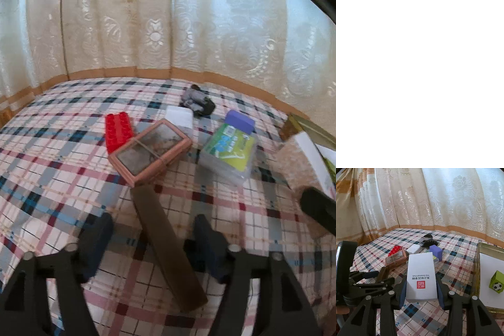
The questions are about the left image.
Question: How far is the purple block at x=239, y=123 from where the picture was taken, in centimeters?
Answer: Roughly 18.1 cm.

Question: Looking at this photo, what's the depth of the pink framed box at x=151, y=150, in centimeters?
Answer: Roughly 14.1 cm.

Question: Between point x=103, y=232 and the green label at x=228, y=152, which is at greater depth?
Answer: The green label at x=228, y=152.

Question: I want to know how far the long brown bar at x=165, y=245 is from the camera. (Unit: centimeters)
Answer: Roughly 8.7 cm.

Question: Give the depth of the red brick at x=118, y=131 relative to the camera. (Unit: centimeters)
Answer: Roughly 16.6 cm.

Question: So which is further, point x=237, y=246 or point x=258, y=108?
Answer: Point x=258, y=108.

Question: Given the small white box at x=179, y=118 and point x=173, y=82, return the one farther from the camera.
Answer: Point x=173, y=82.

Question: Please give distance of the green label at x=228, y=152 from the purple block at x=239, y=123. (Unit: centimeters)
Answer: Roughly 6.0 cm.

